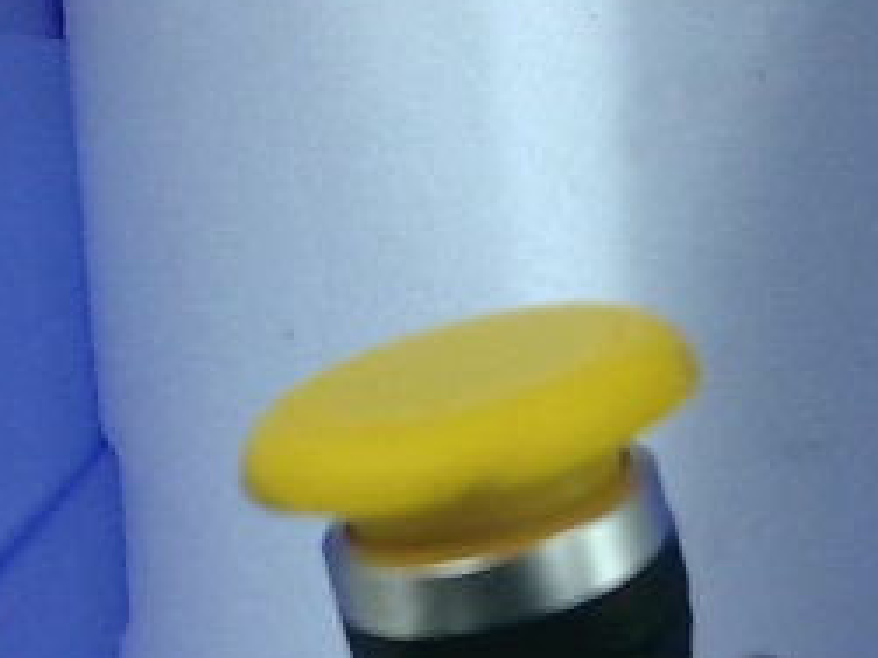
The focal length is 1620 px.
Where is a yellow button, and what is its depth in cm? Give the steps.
Position in the image: (466, 439)
Opposite edges: (257, 499), (694, 374)
Apparent size = √((694 − 257)² + (499 − 374)²) = 455 px
Real size ≈ 4.3 cm
Depth = focal length × real size / apparent size = 1620 × 4.3 / 455 = 15.3 cm
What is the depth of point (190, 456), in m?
0.293
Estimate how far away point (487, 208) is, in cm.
29.2
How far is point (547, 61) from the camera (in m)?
0.291
